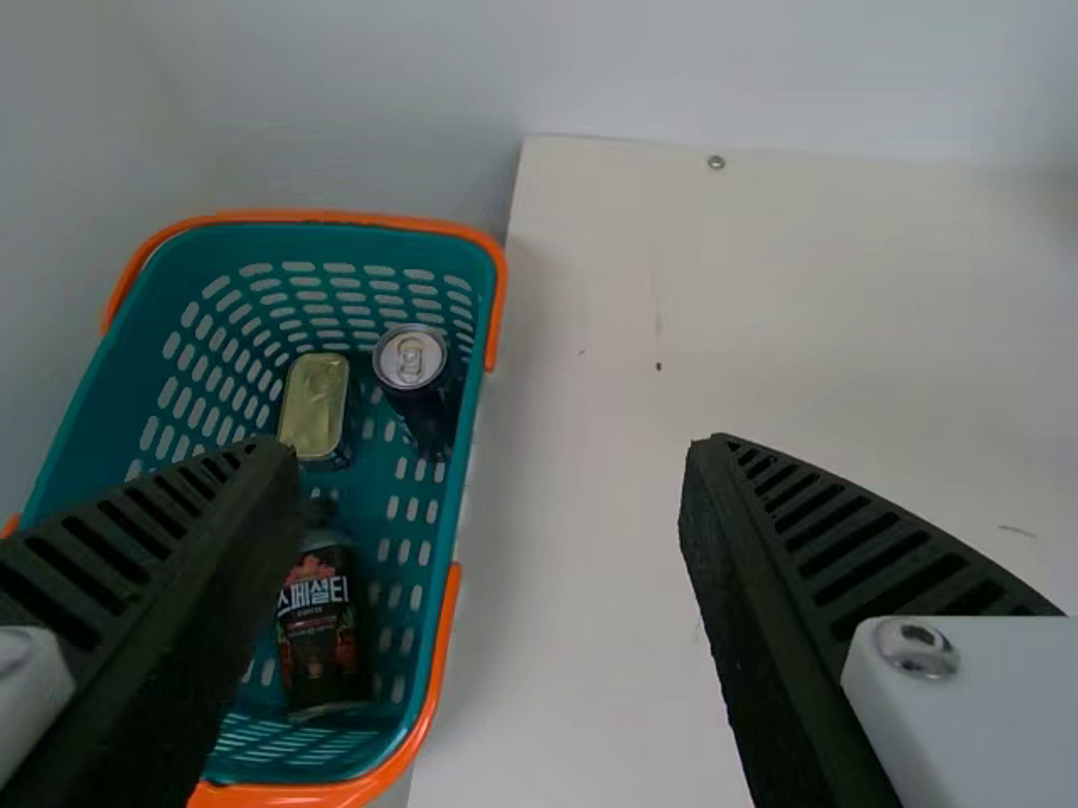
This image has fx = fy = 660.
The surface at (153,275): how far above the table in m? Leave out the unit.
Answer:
0.061
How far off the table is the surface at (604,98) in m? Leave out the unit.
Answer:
0.044
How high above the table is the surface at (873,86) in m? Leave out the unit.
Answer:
0.067
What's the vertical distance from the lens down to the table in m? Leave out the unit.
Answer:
0.433
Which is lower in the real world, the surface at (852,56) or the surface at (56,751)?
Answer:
surface at (852,56)
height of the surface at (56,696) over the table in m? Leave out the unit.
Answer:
0.366
